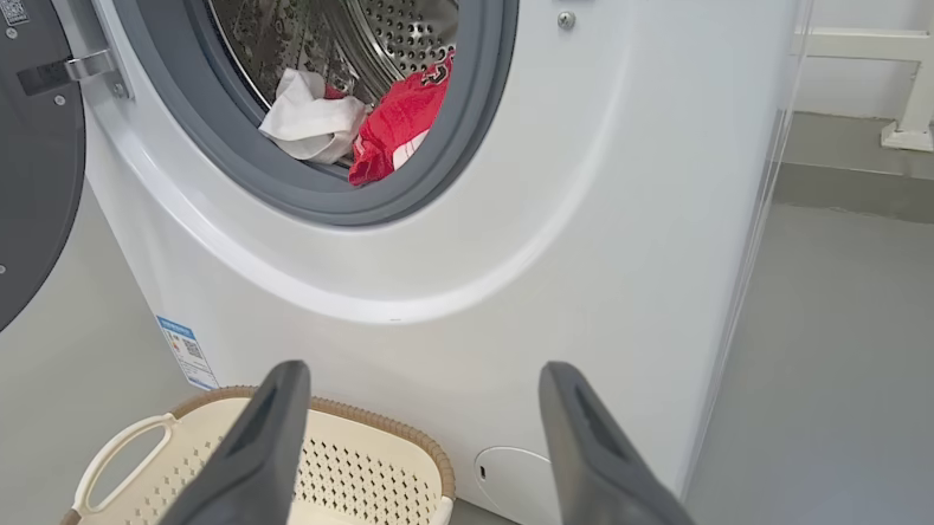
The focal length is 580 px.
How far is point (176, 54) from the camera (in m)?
0.450
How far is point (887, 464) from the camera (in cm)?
50.2
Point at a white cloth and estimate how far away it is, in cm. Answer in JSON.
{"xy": [308, 123], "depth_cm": 47.4}
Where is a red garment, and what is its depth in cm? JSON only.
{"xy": [392, 133], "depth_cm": 43.0}
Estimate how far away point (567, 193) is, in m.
0.304
